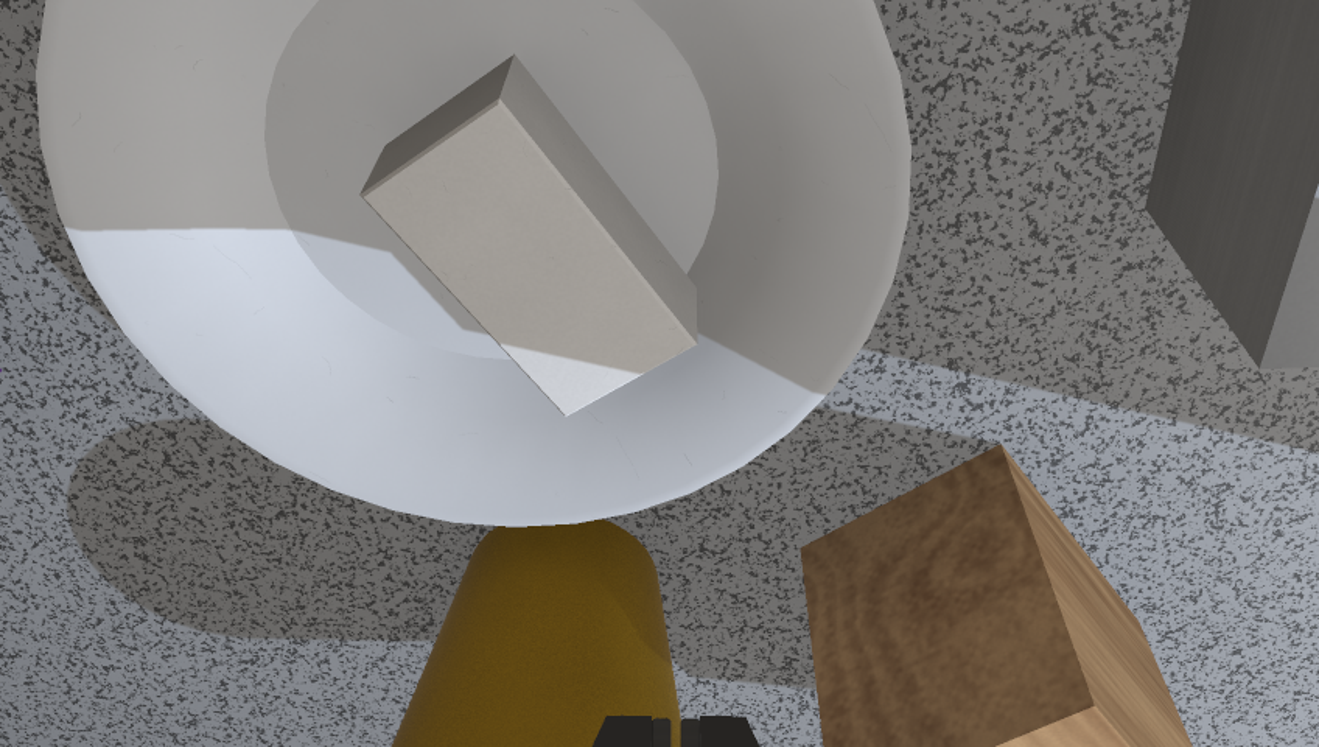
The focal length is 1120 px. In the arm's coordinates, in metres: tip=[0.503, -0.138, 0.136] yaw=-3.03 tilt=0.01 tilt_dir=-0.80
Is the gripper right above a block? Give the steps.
Block: pixel (535, 238)
Spot straight below the gripper: (680, 165)
Gap right in the picture ≈ -0.027 m
Gap up in the picture ≈ -0.003 m
Picture right, in the arm's axes = (cos(yaw), sin(yaw)) = (cos(-3.03), sin(-3.03)) = (-0.994, -0.111)
Picture up, in the arm's axes = (-sin(yaw), cos(yaw)) = (0.111, -0.994)
Move = gap right × picture right + gap up × picture up = -0.027 × (-0.994, -0.111) + (-0.003) × (0.111, -0.994) = (0.027, 0.006) m
Goal = tip + move = (0.503, -0.138) + (0.027, 0.006) = (0.530, -0.132) m
Distance to move = √(0.027² + 0.006²) = 0.028 m
Lined up (within 0.02 m)? 0.028 ≥ 0.02, so no
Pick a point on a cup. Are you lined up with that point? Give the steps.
Cup: pixel (546, 643)
Spot straight below the gripper: (680, 165)
Gap right in the picture ≈ -0.028 m
Gap up in the picture ≈ -0.090 m
Picture right, in the arm's axes = (cos(yaw), sin(yaw)) = (cos(-3.03), sin(-3.03)) = (-0.994, -0.111)
Picture up, in the arm's axes = (-sin(yaw), cos(yaw)) = (0.111, -0.994)
Move = gap right × picture right + gap up × picture up = -0.028 × (-0.994, -0.111) + (-0.090) × (0.111, -0.994) = (0.018, 0.093) m
Goal = tip + move = (0.503, -0.138) + (0.018, 0.093) = (0.521, -0.045) m
Distance to move = √(0.018² + 0.093²) = 0.095 m
Lined up (within 0.02 m)? 0.095 ≥ 0.02, so no
